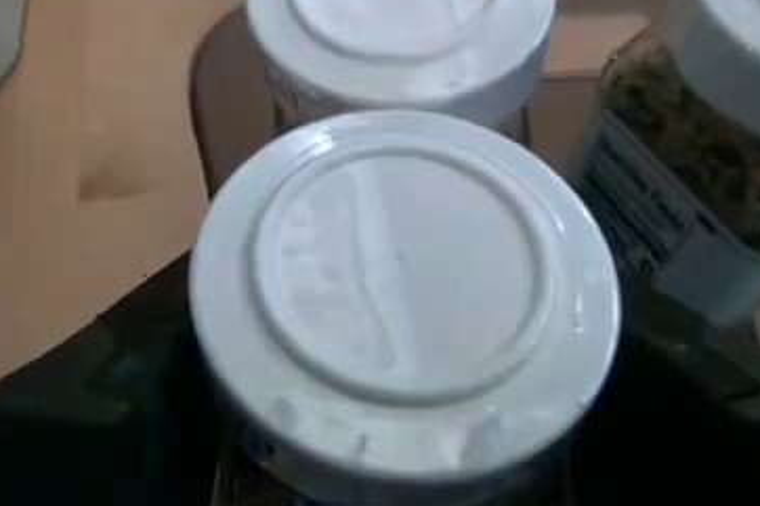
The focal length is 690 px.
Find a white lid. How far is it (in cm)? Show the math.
Location: (406, 278)
Opposite edges: (294, 132), (515, 467)
Size in pixels = sqrt((515 - 294)^2 + (467 - 132)^2) = 401 px
Real size ≈ 4.3 cm
Distance from the camera = focal length * real size / size in pixels = 690 * 4.3 / 401 = 7.4 cm
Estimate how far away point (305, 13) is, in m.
0.099
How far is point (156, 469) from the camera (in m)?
0.064
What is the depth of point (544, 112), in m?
0.221
